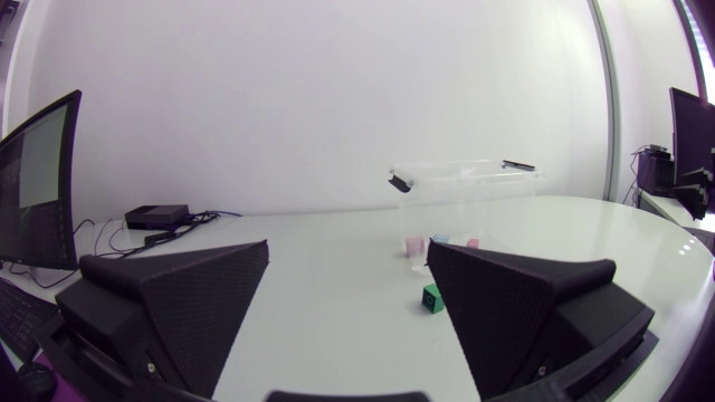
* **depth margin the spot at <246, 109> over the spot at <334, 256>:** 214 mm
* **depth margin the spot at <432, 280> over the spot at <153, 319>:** 357 mm
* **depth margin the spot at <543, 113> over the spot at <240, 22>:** 116 mm
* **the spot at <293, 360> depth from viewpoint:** 242 mm
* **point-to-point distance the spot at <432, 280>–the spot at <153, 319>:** 428 mm
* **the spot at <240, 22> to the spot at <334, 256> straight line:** 772 mm
